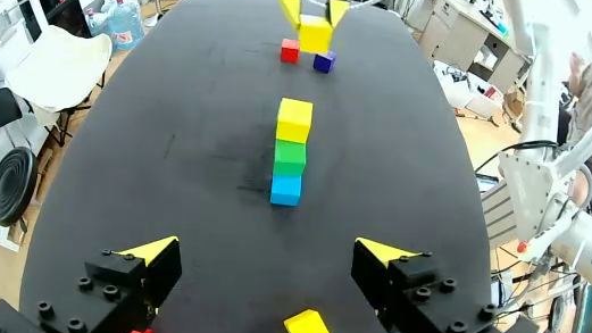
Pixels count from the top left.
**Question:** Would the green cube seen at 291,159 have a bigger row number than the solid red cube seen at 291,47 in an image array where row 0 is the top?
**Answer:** Yes.

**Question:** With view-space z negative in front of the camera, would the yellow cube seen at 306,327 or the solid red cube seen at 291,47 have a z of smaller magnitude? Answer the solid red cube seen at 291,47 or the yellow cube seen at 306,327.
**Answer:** The yellow cube.

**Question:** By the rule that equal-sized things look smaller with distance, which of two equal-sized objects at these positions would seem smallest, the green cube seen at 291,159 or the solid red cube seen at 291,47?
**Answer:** The solid red cube.

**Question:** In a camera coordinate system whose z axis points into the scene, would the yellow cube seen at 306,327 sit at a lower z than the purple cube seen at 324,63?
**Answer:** Yes.

